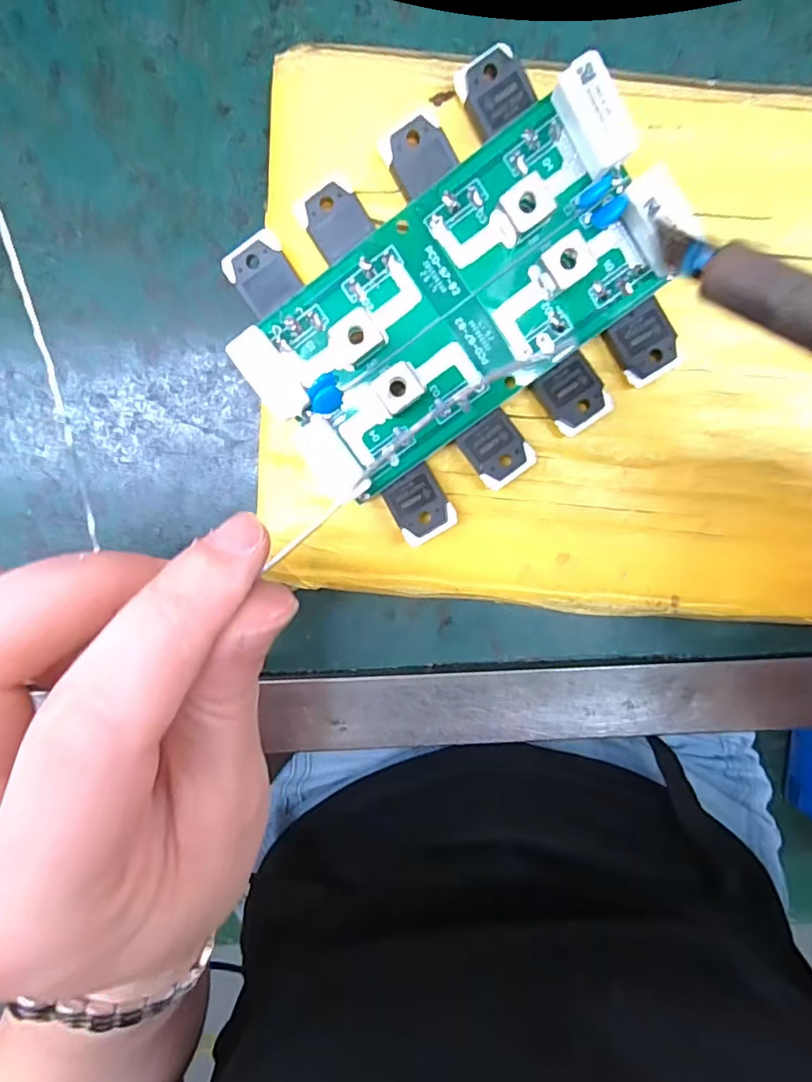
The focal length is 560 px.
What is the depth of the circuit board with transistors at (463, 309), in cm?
14.5
